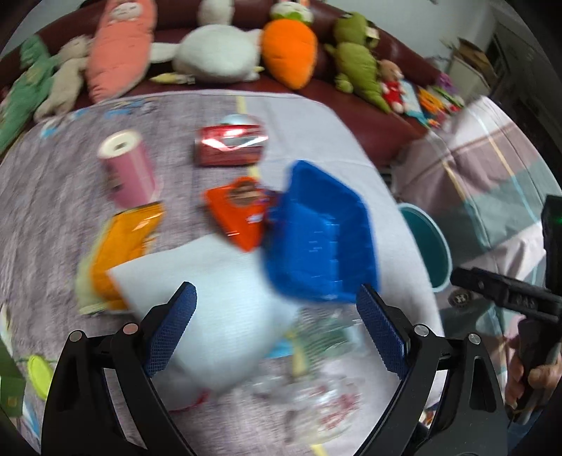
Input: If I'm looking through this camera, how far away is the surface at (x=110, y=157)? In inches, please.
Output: 6.5 in.
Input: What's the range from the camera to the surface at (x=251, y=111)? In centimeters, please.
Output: 40.0 cm.
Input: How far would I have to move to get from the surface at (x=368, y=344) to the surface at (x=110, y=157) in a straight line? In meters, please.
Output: 0.354 m.
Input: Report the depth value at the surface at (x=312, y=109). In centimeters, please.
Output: 46.1 cm.
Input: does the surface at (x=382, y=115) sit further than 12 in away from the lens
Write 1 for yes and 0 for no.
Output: 1
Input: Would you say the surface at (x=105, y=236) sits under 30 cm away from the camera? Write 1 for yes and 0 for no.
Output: 1
